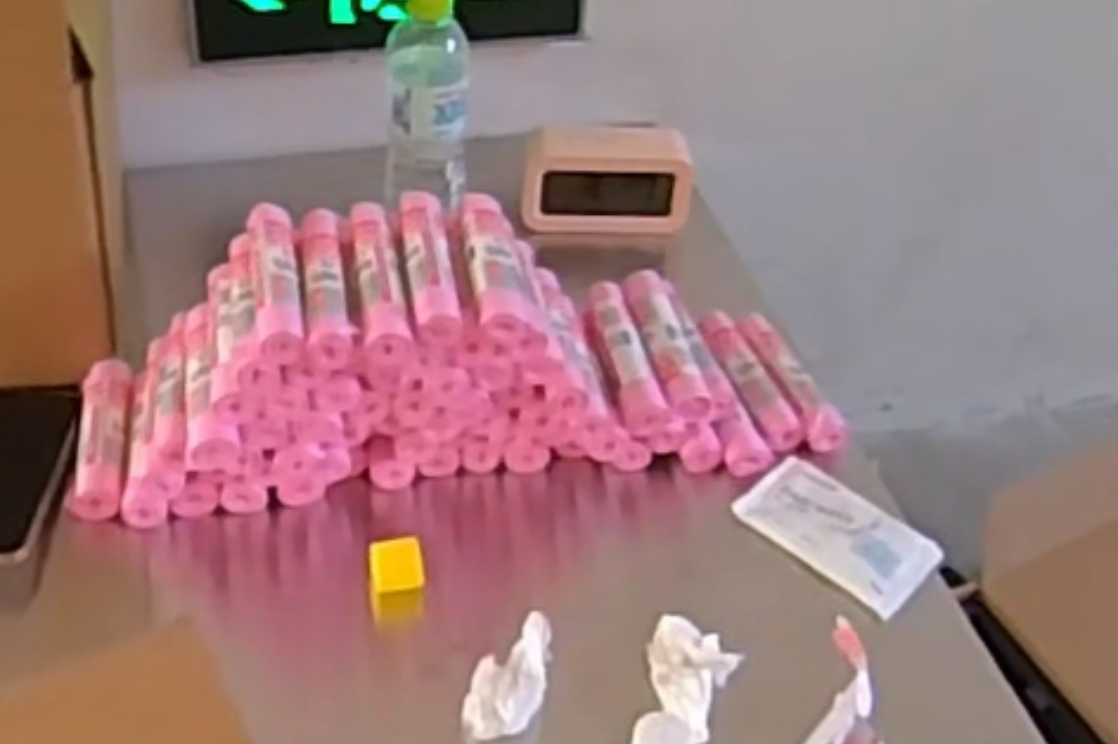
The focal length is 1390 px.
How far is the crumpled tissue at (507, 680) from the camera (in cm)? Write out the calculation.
Endpoints: (533, 610), (489, 741)
True size: about 7.9 cm
Apparent size = sqrt((533 - 489)^2 + (741 - 610)^2) = 138 px
Depth = focal length * true size / apparent size = 1390 * 7.9 / 138 = 79.6 cm
